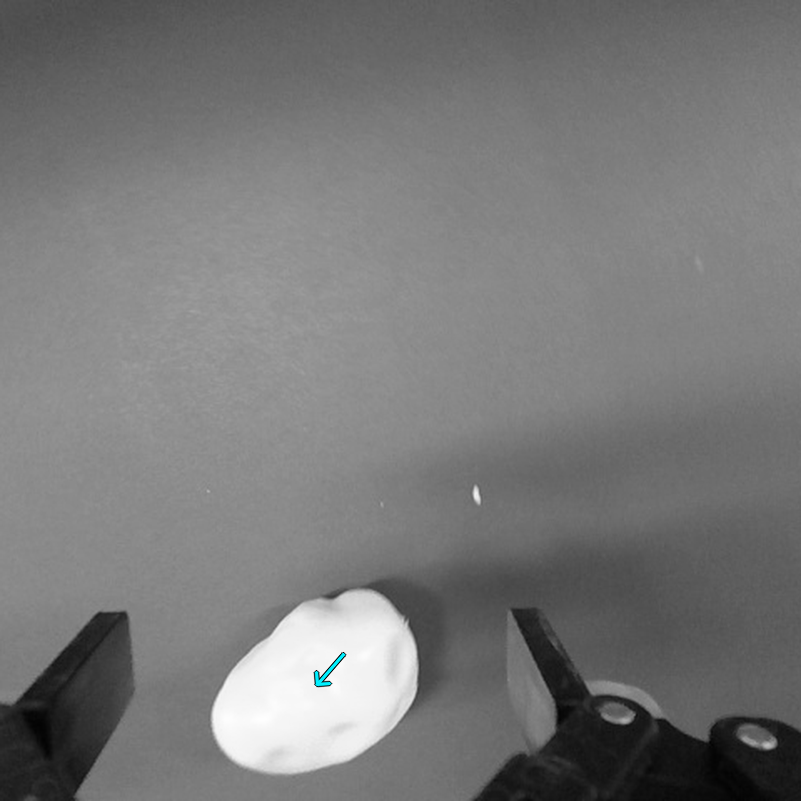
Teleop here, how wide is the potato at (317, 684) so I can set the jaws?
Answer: about 6.1 cm
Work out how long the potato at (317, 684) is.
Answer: about 8.8 cm
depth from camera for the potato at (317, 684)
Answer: about 25.4 cm
